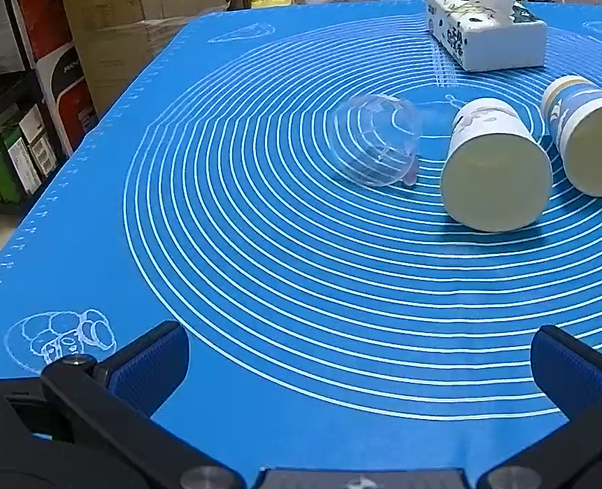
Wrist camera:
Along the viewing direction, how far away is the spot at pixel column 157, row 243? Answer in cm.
34.3 centimetres.

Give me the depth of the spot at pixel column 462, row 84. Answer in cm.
45.3 centimetres.

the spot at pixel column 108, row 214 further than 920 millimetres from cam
No.

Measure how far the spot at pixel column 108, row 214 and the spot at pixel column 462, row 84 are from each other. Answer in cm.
32.9 centimetres.

